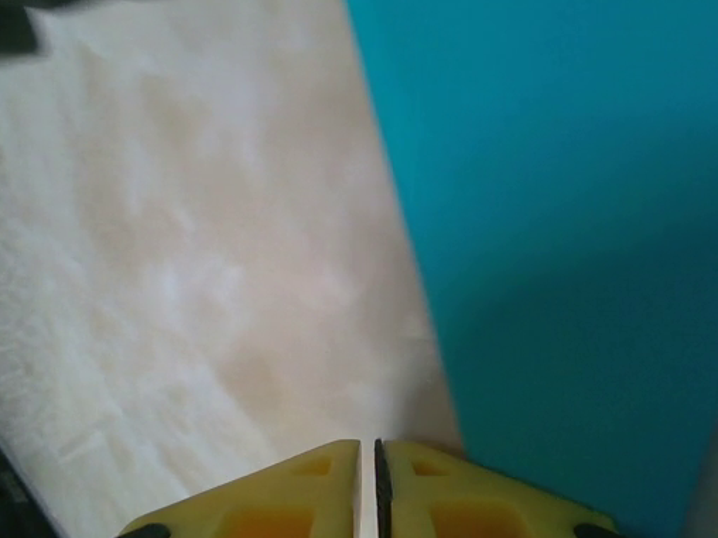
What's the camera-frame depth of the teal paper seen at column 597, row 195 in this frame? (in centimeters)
6.2 centimeters
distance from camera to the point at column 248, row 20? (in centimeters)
10.0 centimeters
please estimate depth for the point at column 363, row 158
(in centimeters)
8.7 centimeters
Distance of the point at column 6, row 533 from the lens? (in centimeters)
36.6 centimeters
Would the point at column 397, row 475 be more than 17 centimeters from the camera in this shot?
no
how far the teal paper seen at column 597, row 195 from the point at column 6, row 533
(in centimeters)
43.7 centimeters
